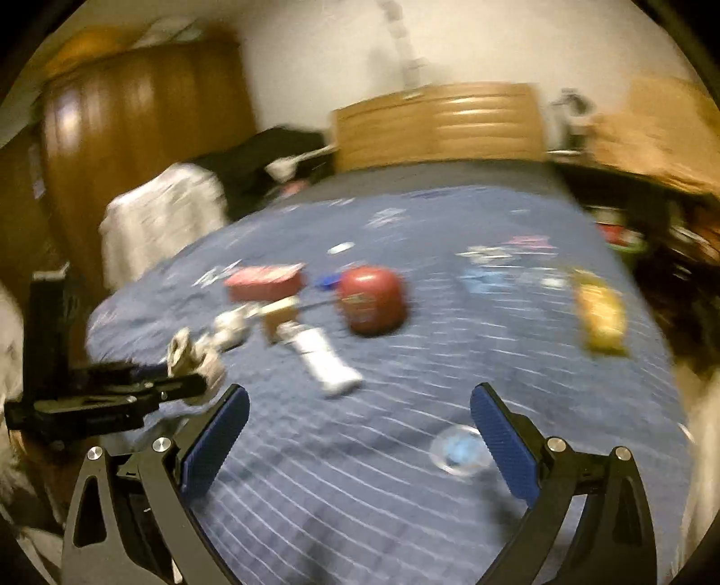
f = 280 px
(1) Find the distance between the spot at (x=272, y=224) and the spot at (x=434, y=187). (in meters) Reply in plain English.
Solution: Approximately 0.621 m.
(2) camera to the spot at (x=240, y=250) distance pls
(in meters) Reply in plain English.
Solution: About 0.719 m.
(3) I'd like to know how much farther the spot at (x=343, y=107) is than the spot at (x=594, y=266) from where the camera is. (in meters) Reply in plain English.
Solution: The spot at (x=343, y=107) sits 1.437 m further back.
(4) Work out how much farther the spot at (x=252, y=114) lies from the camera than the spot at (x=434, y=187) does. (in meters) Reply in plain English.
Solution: About 1.061 m further away.
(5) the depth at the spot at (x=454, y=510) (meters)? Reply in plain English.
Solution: It's 0.115 m away.
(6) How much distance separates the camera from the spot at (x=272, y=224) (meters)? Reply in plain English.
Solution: Roughly 0.922 m.
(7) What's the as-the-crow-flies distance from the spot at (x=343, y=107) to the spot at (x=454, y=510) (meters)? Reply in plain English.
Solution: roughly 2.298 m
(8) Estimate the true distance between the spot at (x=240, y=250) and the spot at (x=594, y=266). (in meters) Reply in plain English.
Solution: Around 0.804 m.
